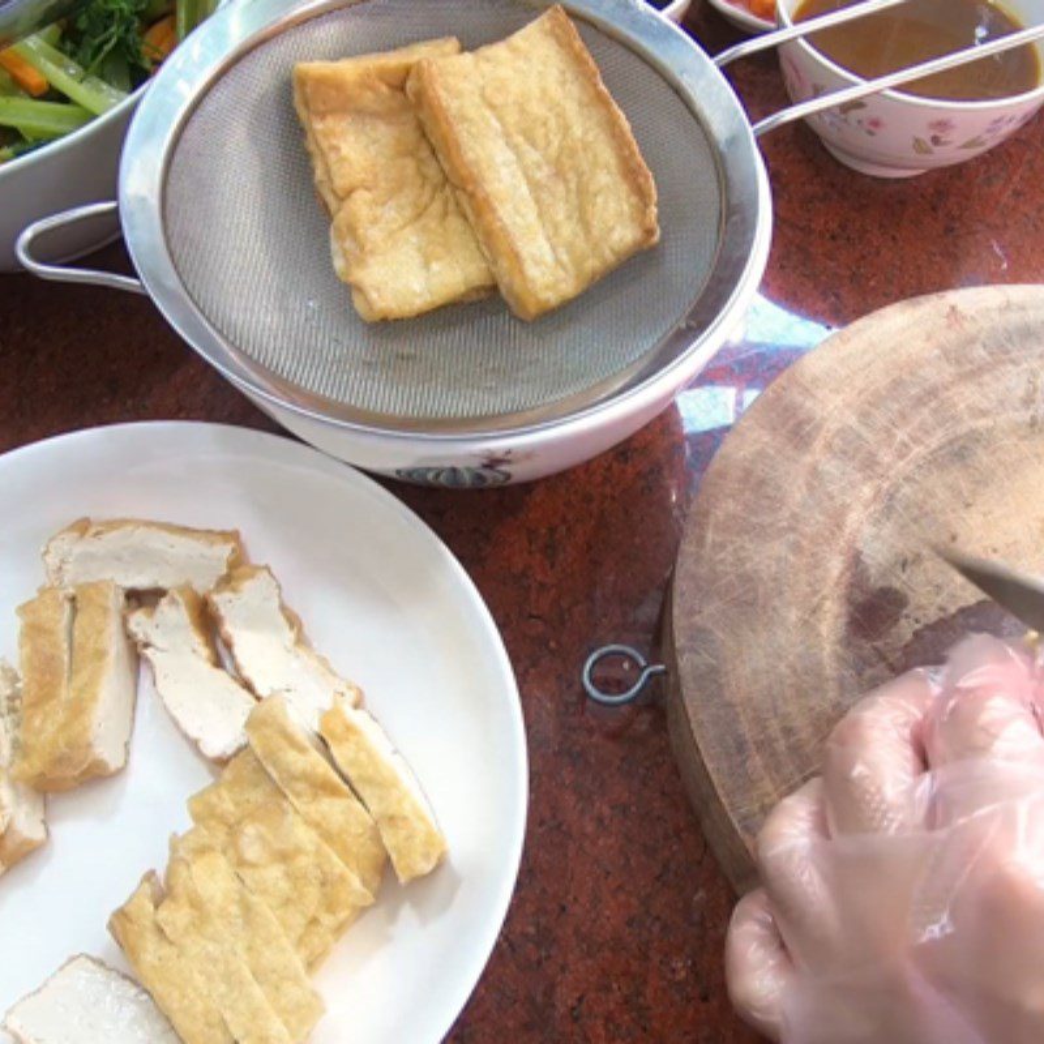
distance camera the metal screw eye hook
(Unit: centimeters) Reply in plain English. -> In camera coordinates, the metal screw eye hook has a depth of 60 cm.
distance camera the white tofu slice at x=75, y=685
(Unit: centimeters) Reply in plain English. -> In camera coordinates, the white tofu slice at x=75, y=685 has a depth of 58 cm.
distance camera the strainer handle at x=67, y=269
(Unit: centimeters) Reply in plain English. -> In camera coordinates, the strainer handle at x=67, y=269 has a depth of 58 cm.
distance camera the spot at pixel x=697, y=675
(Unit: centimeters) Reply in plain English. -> In camera coordinates, the spot at pixel x=697, y=675 has a depth of 56 cm.
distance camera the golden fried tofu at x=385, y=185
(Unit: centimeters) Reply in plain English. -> In camera coordinates, the golden fried tofu at x=385, y=185 has a depth of 60 cm.
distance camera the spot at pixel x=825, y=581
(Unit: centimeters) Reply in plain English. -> In camera coordinates, the spot at pixel x=825, y=581 has a depth of 58 cm.
